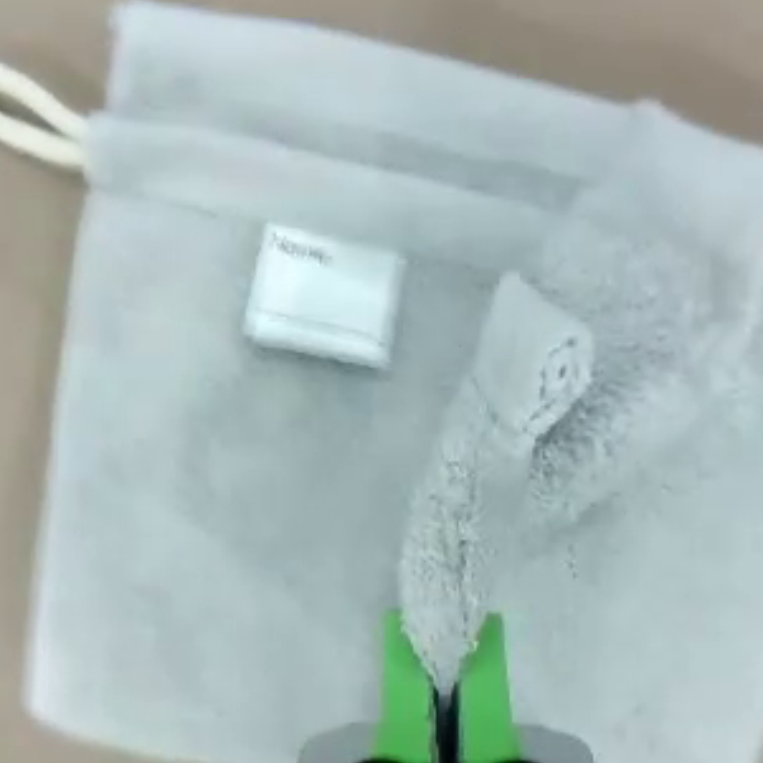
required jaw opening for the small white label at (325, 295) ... 3.3 centimeters.
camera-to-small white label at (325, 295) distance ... 20.5 centimeters.
